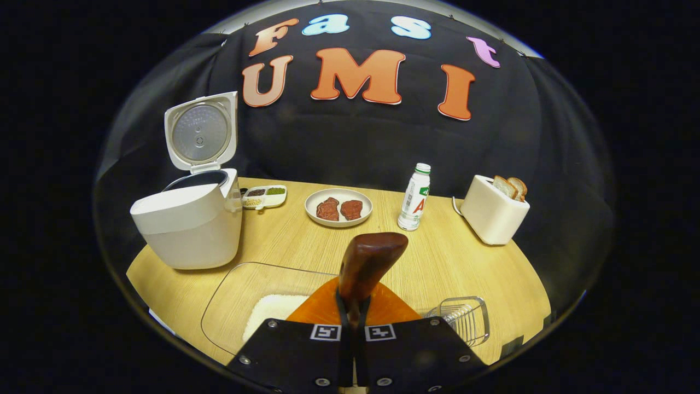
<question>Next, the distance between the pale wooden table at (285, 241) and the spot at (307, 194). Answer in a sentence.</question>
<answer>That's roughly 27.5 cm.</answer>
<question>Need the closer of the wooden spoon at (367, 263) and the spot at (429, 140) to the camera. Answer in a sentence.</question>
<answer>That would be the wooden spoon at (367, 263).</answer>
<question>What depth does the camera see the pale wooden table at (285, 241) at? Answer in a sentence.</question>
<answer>I'd estimate 38.6 cm.</answer>
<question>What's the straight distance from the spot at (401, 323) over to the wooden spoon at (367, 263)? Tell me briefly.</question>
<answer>Roughly 4.2 cm.</answer>
